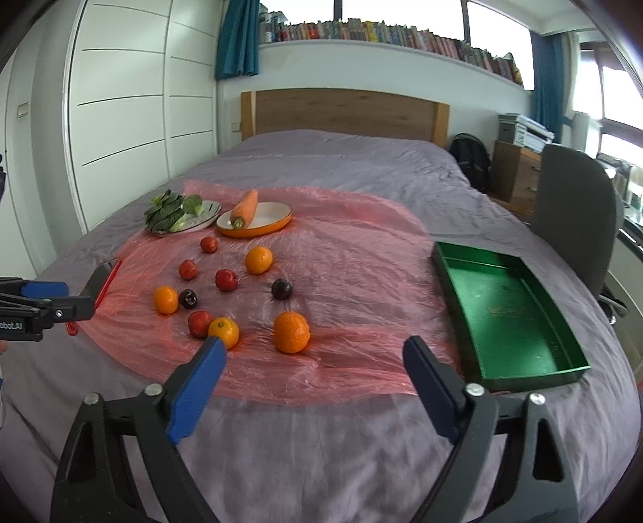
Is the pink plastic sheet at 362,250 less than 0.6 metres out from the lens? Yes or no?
Yes.

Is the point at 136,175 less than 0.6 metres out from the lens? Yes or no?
No.

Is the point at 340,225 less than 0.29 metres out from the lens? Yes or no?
No.

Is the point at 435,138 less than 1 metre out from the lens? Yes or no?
No.

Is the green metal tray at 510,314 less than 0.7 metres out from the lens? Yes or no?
Yes.

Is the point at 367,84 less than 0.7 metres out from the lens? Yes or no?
No.

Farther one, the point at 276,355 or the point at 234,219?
The point at 234,219 lies farther out.

